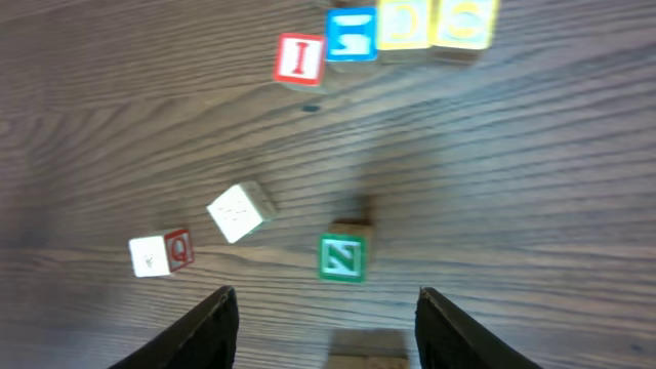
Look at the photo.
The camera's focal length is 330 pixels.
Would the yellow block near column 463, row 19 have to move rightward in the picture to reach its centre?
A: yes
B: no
B
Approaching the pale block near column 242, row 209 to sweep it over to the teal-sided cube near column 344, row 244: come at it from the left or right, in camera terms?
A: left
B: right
A
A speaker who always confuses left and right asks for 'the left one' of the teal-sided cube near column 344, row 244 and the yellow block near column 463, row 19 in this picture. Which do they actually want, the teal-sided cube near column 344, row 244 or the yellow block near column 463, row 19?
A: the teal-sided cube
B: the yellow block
B
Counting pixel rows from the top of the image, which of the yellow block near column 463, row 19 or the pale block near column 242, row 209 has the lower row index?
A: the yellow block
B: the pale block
A
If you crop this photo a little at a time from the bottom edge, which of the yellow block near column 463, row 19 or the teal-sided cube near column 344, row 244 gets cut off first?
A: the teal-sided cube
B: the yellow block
A
